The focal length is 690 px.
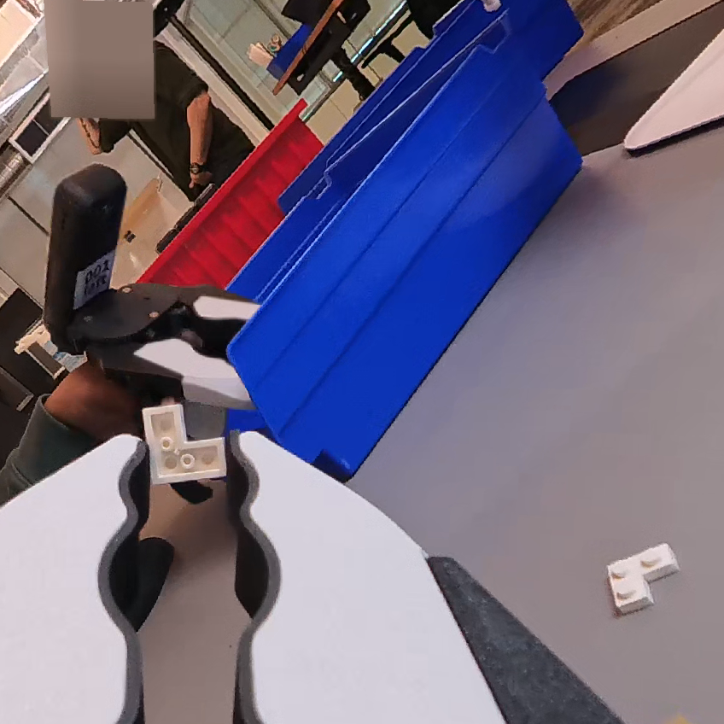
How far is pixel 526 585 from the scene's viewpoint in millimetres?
232

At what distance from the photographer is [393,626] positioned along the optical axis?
83mm

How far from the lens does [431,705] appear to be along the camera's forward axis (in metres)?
0.072

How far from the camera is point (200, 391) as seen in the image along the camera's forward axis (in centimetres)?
37.5

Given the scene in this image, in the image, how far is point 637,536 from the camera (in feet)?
0.722

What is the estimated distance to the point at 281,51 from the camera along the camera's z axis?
12.856ft

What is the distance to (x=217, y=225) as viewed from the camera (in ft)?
3.169
